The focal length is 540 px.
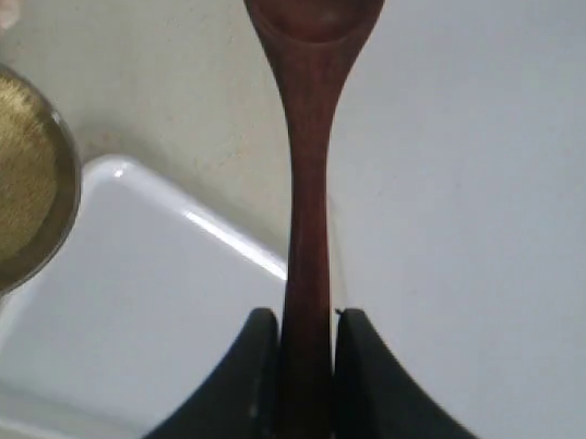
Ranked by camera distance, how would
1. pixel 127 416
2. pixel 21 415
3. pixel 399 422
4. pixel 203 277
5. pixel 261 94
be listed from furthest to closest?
pixel 261 94 > pixel 203 277 > pixel 127 416 > pixel 21 415 > pixel 399 422

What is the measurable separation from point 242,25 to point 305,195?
1.332 feet

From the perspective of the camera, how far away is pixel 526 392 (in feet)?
1.51

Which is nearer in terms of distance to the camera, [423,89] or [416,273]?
[423,89]

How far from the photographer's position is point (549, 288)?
0.42m

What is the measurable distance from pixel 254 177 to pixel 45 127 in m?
0.20

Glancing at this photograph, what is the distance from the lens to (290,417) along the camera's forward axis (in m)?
0.10

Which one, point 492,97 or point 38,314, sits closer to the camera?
point 38,314

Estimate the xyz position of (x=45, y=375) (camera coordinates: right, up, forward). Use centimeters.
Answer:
(-16.5, -10.4, 36.9)

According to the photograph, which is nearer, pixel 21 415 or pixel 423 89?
pixel 21 415

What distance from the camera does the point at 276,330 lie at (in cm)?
10.4

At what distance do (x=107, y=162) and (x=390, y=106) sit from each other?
24.8 centimetres

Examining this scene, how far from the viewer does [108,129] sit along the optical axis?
0.40m

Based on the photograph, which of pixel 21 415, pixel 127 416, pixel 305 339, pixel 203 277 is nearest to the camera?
pixel 305 339

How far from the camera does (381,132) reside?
49.9 cm

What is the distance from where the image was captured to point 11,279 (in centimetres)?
30.0

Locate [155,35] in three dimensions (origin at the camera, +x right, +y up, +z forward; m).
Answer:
(-0.106, 0.143, 0.419)

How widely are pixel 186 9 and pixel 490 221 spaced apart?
0.30 m

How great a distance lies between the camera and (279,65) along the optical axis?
0.12 meters

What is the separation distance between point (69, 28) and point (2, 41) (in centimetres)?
4.5

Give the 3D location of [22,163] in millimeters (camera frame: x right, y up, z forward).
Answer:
(-157, 32, 319)

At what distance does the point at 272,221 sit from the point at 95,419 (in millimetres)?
216

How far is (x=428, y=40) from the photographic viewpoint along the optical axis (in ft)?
1.44
